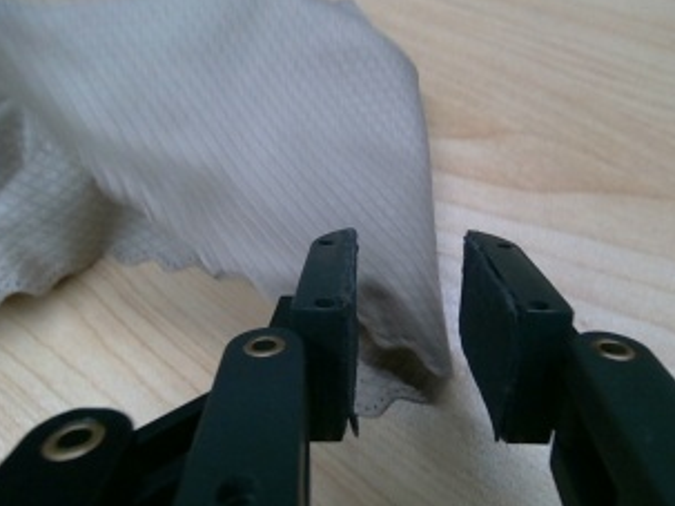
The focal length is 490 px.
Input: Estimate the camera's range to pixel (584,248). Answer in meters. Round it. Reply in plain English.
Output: Along the camera's viewing axis, pixel (584,248) is 0.13m out.
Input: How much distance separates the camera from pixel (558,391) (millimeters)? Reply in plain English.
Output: The distance between the lens and pixel (558,391) is 68mm.
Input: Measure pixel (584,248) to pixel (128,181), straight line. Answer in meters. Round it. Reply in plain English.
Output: The straight-line distance between pixel (584,248) and pixel (128,181) is 0.13m.
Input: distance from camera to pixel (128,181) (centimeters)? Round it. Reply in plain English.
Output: The z-distance from the camera to pixel (128,181) is 13cm.
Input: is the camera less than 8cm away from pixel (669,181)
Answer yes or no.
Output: No.
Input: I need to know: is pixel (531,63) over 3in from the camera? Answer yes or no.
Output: Yes.
